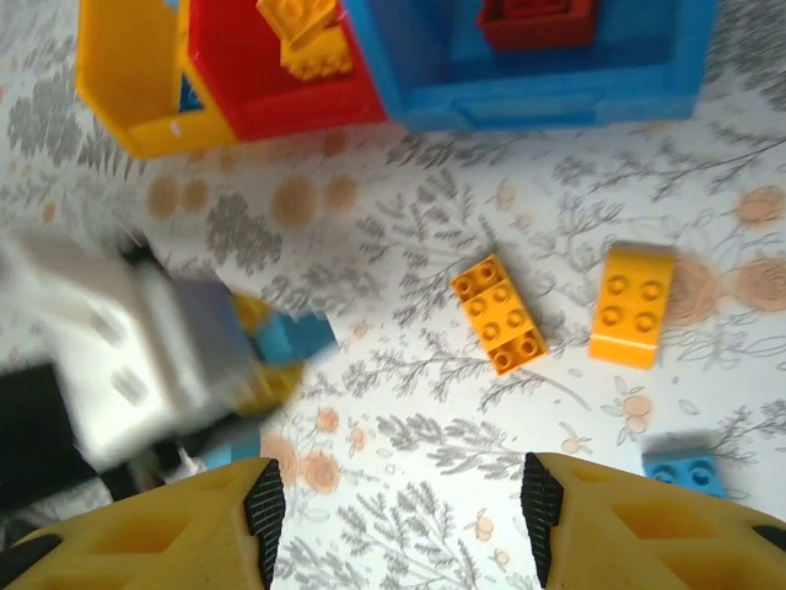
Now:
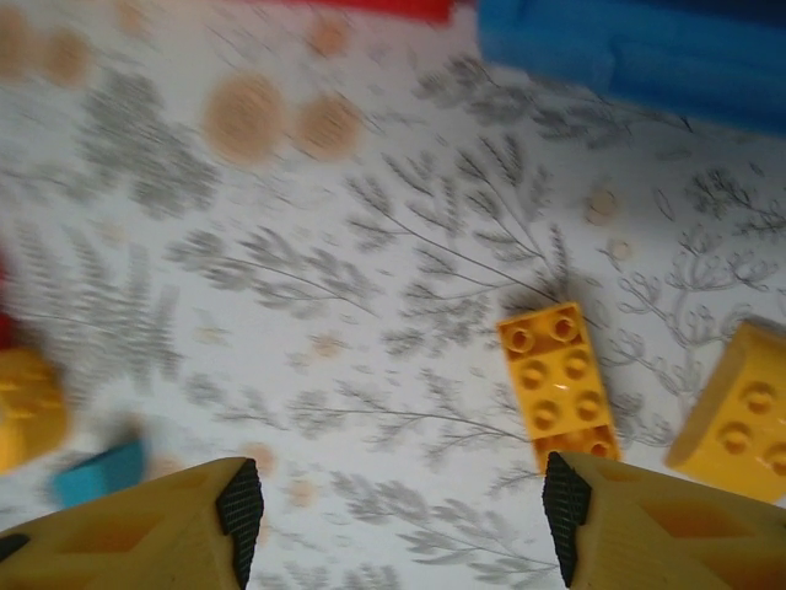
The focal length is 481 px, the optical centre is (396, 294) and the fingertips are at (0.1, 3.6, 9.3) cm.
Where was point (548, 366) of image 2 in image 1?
[485, 298]
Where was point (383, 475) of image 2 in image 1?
[409, 411]
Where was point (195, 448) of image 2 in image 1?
[291, 423]
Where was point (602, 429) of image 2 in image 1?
[528, 333]
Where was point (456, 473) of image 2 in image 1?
[455, 399]
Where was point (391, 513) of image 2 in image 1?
[418, 439]
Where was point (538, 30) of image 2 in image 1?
[416, 108]
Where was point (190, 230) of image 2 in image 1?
[270, 276]
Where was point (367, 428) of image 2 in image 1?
[393, 380]
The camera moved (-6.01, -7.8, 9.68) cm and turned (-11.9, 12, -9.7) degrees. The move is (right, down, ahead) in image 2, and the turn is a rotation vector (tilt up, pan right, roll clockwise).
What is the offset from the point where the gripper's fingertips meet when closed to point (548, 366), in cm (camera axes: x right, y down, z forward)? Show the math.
Match in image 1: (485, 298)
Lens distortion: small
With the camera's turn undone = (485, 298) rotated by (11.9, -12, 9.7) degrees = (391, 204)
Parallax in y = 204 - 366 = -162 px
Pixels from centre = 204 - 294 = -90 px
Depth = (focal length × move down - pixels from centre × move ahead) / parallax = (481 × (-7.8) - (-90) × 9.68) / (-162) = (-3751.8 - (-871.2)) / (-162) = -2880.6 / (-162) = 17.8 cm
Right of the camera = (x - centre x) × depth / focal length = (548 - 396) × 17.8 / 481 = 5.6 cm
Down from the camera = (y - centre y) × depth / focal length = (366 - 294) × 17.8 / 481 = 2.7 cm
Offset = (right, down, depth) - fingertips = (5.6, 2.7, 17.8) - (0.1, 3.6, 9.3) = (5.5, -0.9, 8.5) cm
Would the fingertips close on that exact spot? no
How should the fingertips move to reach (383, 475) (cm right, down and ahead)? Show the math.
Match in image 1: (409, 411)
Lens distortion: small
With the camera's turn undone = (409, 411) rotated by (11.9, -12, 9.7) degrees = (297, 302)
Parallax in y = 302 - 475 = -173 px
Pixels from centre = 302 - 294 = 8 px
Depth = (focal length × move down - pixels from centre × move ahead) / parallax = (481 × (-7.8) - 8 × 9.68) / (-173) = (-3751.8 - 77.44) / (-173) = -3829.24 / (-173) = 22.1 cm
Right of the camera = (x - centre x) × depth / focal length = (383 - 396) × 22.1 / 481 = -0.6 cm
Down from the camera = (y - centre y) × depth / focal length = (475 - 294) × 22.1 / 481 = 8.3 cm
Offset = (right, down, depth) - fingertips = (-0.6, 8.3, 22.1) - (0.1, 3.6, 9.3) = (-0.7, 4.7, 12.8) cm
Would the fingertips close on that exact spot? no
